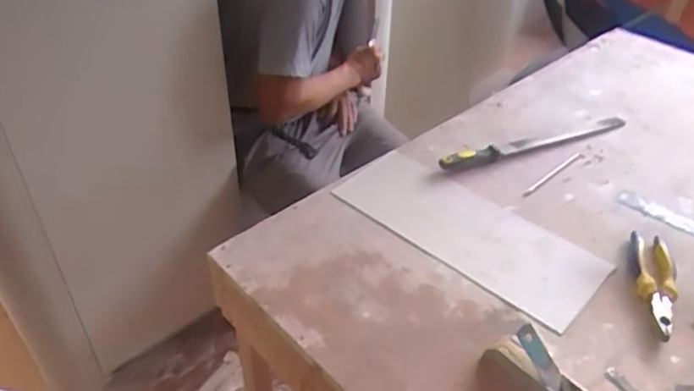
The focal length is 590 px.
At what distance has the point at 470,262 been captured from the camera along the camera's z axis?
0.889 metres

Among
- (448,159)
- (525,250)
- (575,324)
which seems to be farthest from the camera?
(448,159)

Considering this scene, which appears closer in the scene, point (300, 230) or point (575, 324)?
point (575, 324)

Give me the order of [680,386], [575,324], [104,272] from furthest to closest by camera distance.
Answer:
1. [104,272]
2. [575,324]
3. [680,386]

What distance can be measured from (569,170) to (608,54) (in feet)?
1.626

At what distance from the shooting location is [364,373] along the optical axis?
740mm

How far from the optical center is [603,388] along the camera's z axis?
72.9cm

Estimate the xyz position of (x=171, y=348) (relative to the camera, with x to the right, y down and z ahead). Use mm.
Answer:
(-506, 440, 1710)

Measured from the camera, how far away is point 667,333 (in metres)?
0.769

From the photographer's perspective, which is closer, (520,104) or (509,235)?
(509,235)

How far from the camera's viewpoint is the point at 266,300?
812mm

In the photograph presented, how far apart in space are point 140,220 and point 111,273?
192mm

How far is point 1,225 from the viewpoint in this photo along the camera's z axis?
3.714ft

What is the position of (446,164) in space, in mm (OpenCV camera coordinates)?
(176, -55, 1048)

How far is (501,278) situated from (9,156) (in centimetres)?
92.8

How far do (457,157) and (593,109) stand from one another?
395mm

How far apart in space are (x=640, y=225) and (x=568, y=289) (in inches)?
7.88

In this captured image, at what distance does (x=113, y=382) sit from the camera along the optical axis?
5.296ft

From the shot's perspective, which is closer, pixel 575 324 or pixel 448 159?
pixel 575 324

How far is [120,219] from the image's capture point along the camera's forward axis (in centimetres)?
132.6

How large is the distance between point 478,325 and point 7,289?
105.0 cm

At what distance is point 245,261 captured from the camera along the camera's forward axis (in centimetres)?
86.4

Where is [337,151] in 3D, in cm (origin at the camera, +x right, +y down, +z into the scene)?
(-2.6, -12.1, 161.6)
